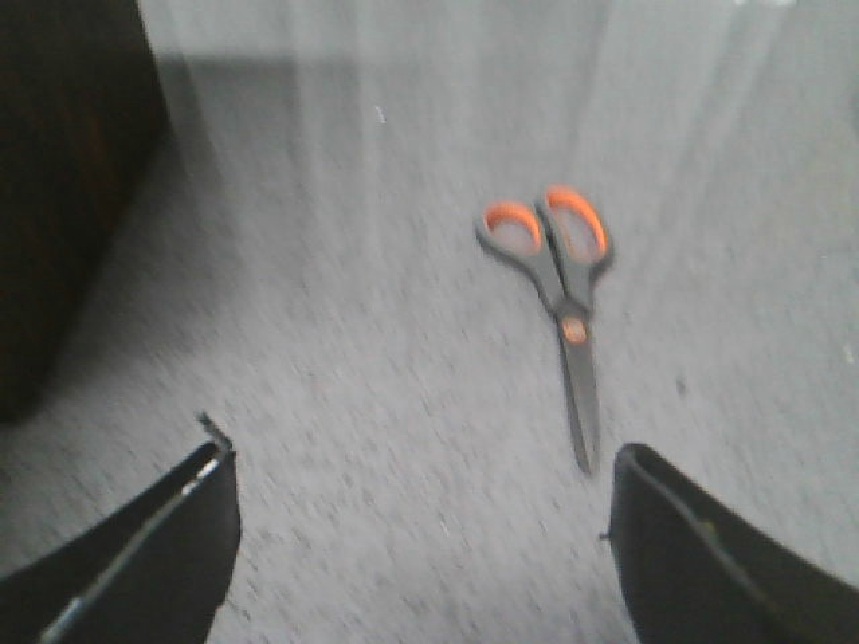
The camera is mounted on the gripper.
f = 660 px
Depth reading at the scissors?
Answer:
Approx. 371 mm.
In the left-right direction, how far is the scissors from the fingers?
Answer:
75 mm to the right.
